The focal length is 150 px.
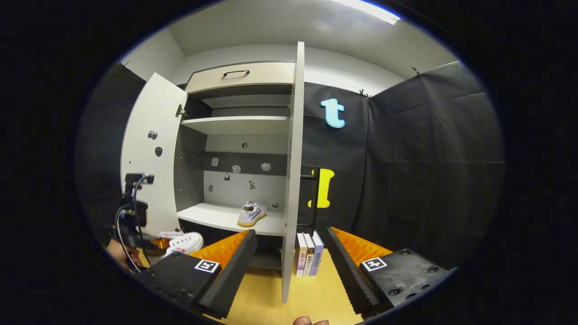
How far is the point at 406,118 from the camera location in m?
0.67

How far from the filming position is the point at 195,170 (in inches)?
25.03

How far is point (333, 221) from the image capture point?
1009 mm

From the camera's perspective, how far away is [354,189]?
3.379 ft

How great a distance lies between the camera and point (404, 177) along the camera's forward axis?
678mm

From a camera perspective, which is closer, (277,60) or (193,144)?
(277,60)

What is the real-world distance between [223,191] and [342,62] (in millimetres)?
1828

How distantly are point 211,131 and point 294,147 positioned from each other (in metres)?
0.64

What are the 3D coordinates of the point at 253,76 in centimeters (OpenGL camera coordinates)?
(-14.5, 39.7, -45.1)

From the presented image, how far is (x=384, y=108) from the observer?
0.88 m

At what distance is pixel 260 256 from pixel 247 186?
409mm

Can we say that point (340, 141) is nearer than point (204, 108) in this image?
No

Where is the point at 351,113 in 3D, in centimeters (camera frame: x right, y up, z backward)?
(51.7, 49.8, -105.8)

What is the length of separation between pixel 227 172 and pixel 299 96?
0.66 m

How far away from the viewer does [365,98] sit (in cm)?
108.9

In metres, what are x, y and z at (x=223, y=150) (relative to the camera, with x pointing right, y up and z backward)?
(-0.370, 0.095, -0.743)

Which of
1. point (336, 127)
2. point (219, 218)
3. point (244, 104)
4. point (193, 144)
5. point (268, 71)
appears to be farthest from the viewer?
point (336, 127)

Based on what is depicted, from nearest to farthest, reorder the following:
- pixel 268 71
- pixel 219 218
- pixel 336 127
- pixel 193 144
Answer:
1. pixel 268 71
2. pixel 219 218
3. pixel 193 144
4. pixel 336 127

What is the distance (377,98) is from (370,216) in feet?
3.64

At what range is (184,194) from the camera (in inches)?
20.87

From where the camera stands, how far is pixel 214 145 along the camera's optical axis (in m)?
0.74

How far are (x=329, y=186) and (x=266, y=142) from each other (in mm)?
579

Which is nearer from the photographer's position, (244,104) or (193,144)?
(193,144)
